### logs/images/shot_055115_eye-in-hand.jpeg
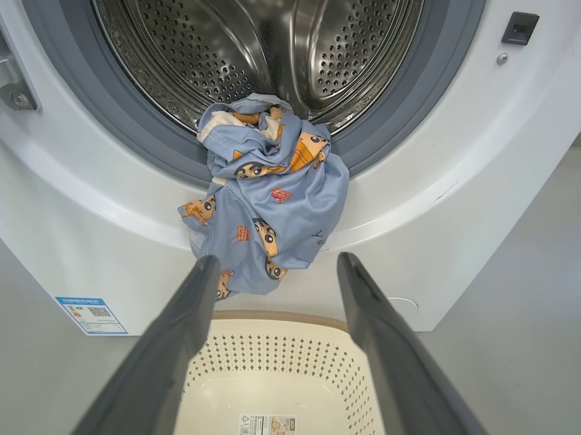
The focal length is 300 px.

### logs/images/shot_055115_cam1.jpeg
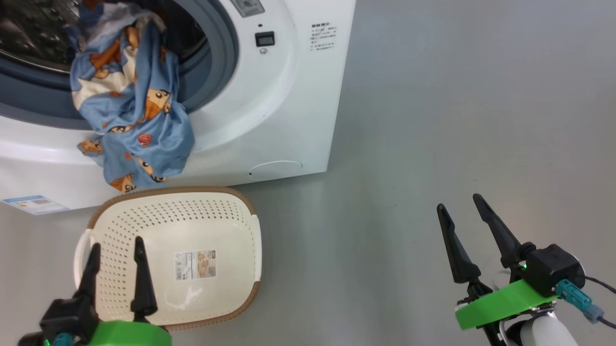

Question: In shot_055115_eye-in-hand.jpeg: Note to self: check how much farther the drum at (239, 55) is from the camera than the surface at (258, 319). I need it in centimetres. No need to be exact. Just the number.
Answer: 15

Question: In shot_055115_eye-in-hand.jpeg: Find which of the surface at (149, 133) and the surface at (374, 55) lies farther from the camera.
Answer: surface at (374, 55)

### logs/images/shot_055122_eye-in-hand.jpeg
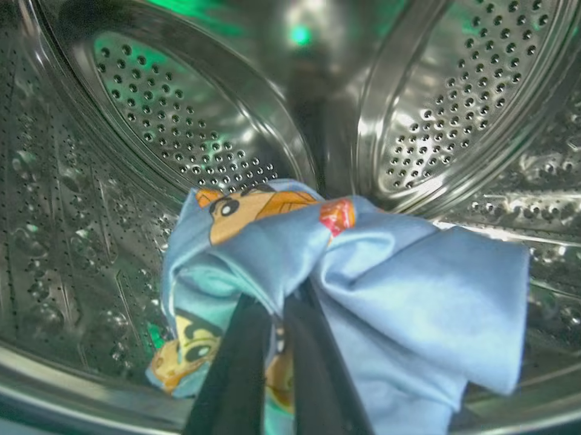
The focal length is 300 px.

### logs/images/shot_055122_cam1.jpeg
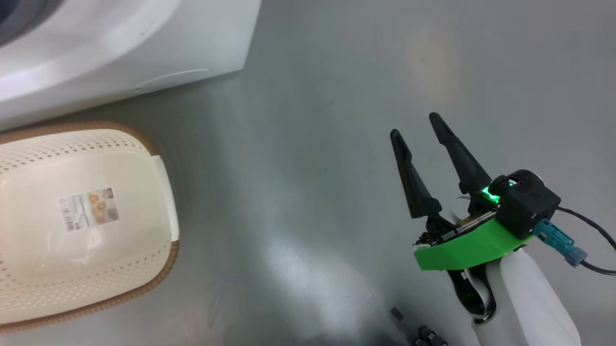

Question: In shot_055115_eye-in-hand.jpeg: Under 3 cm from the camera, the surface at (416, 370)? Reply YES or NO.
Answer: NO

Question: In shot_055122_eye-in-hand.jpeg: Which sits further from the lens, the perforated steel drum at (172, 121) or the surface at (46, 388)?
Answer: perforated steel drum at (172, 121)

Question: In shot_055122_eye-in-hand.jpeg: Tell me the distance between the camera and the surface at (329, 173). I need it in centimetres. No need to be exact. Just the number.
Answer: 35

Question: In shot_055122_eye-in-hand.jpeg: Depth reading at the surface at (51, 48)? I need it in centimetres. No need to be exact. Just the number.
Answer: 26

